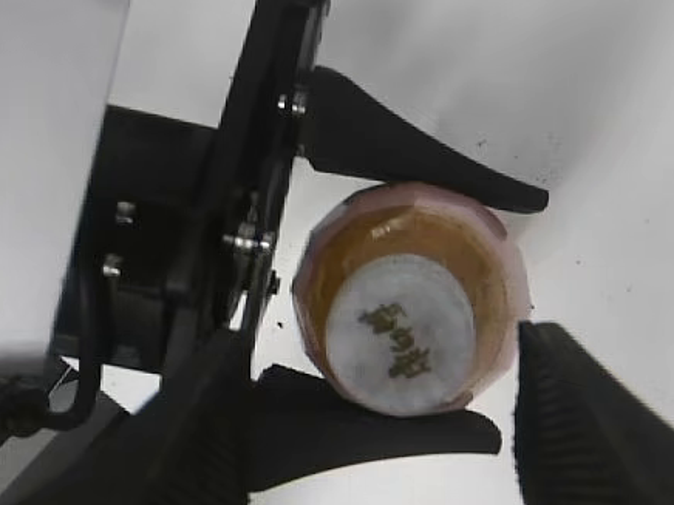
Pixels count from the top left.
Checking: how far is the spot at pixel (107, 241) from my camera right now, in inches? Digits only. 6.8
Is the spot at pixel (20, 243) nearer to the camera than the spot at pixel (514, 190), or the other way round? spot at pixel (20, 243)
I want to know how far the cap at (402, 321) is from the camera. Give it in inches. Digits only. 5.4
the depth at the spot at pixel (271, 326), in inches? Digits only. 14.6
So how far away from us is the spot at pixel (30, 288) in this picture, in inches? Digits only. 4.9
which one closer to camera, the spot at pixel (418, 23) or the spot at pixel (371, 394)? spot at pixel (371, 394)
